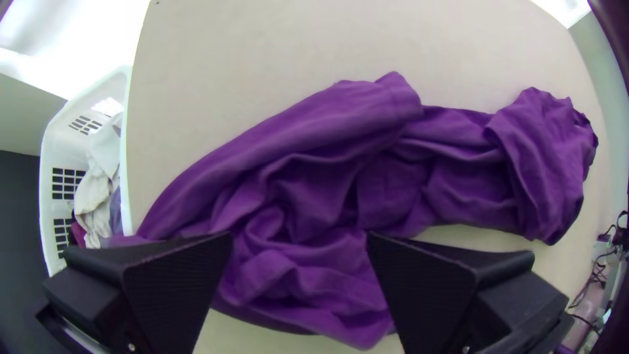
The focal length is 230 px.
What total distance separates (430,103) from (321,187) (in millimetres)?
148

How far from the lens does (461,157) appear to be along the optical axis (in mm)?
142

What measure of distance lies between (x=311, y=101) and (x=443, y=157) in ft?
0.360

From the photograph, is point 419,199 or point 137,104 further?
point 137,104

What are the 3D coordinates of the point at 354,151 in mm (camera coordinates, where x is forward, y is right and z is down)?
(139, 35, -19)

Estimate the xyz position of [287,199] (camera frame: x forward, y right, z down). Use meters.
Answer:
(0.148, -0.007, 0.012)

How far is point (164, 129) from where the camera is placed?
0.688 ft

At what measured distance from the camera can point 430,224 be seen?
158mm

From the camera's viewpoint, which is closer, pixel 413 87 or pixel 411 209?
pixel 411 209

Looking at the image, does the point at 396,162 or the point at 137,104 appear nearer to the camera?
the point at 396,162

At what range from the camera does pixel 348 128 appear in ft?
0.439

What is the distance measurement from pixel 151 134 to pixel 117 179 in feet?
0.800

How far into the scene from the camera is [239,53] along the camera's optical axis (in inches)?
8.14

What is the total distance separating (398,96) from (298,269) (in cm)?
13.0

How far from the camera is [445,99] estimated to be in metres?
0.186

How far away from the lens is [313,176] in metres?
0.146

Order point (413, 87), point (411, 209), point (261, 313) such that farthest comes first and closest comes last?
point (413, 87) → point (411, 209) → point (261, 313)

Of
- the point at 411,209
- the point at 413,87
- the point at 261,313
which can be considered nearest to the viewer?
the point at 261,313

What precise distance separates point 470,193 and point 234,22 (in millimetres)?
298

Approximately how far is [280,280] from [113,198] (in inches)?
15.36

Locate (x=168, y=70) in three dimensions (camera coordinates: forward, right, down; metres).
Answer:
(0.215, -0.157, -0.133)

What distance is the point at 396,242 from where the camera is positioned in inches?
3.13

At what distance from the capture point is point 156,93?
0.214m
